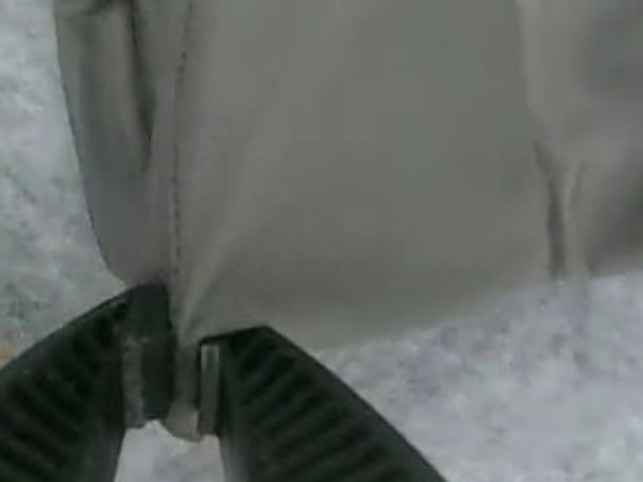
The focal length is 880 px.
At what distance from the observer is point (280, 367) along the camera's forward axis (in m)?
0.119

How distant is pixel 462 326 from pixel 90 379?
0.147 m

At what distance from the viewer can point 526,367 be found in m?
0.253

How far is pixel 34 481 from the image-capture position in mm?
93

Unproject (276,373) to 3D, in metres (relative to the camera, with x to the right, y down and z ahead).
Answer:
(-0.006, 0.017, 0.117)

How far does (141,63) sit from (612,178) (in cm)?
11.9

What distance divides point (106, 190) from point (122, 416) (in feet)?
0.292

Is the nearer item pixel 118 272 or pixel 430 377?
pixel 118 272

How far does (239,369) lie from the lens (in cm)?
12.0

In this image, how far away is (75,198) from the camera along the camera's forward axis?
203 mm

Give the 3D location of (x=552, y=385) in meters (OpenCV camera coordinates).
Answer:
(0.064, 0.040, 0.258)

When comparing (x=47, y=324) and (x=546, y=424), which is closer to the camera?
(x=47, y=324)

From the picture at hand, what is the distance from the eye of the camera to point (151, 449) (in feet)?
0.764

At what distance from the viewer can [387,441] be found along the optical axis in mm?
102

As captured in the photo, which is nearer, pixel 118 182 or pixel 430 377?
pixel 118 182

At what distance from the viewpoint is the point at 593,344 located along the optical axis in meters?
0.256

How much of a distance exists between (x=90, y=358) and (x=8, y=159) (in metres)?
0.096

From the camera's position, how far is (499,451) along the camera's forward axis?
0.261 m

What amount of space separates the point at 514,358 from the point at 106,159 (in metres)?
0.126

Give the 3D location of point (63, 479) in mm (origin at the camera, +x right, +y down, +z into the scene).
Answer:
(-28, 26, 95)
